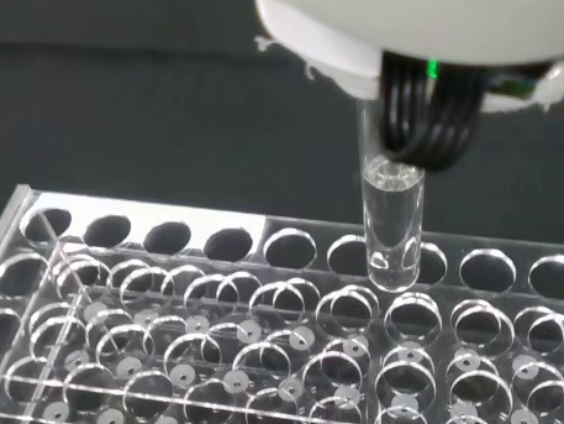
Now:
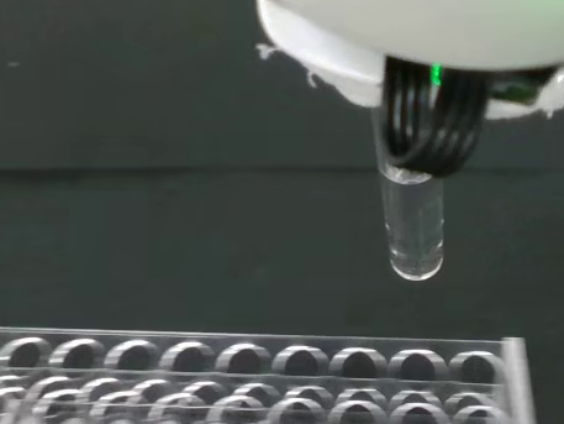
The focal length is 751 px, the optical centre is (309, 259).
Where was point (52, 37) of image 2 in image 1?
out of view
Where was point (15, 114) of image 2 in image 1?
out of view
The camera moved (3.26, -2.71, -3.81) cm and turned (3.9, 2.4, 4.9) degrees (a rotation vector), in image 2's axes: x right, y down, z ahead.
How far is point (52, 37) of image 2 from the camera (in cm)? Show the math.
Same point in image 1: out of view, so can't triangulate
Depth ≈ 58.8 cm
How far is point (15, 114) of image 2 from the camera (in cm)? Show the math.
Same point in image 1: out of view, so can't triangulate
Depth ≈ 53.2 cm
